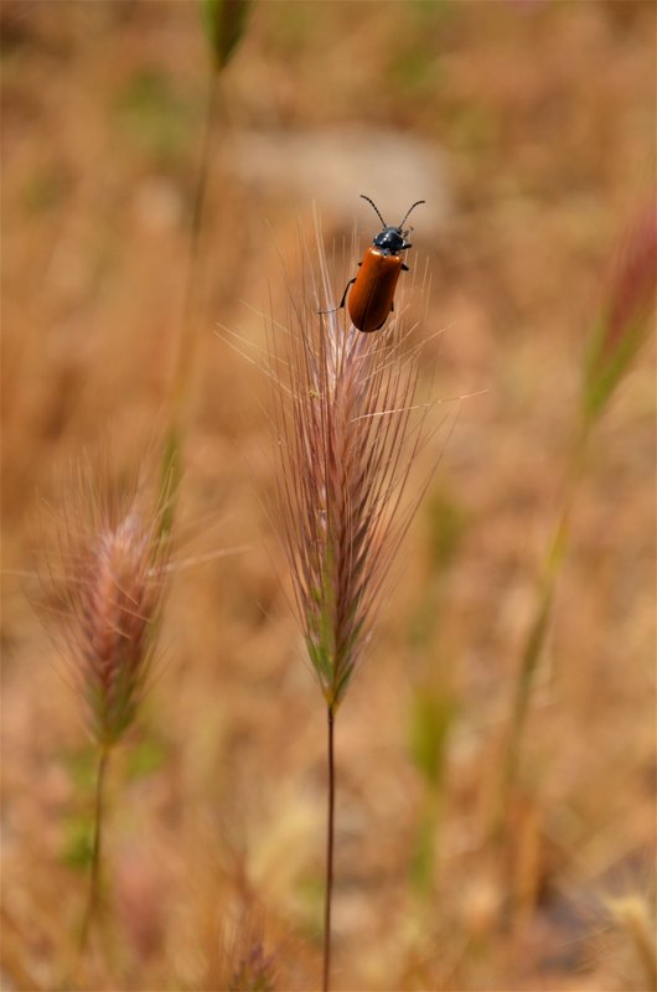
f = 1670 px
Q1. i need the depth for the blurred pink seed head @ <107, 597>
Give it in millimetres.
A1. 180

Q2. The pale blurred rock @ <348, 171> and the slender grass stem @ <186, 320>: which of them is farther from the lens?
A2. pale blurred rock

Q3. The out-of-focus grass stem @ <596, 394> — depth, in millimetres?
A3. 213

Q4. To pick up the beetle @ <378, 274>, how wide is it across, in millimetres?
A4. 4

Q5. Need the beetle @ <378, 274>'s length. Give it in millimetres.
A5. 15

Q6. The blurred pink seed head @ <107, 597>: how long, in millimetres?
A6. 31

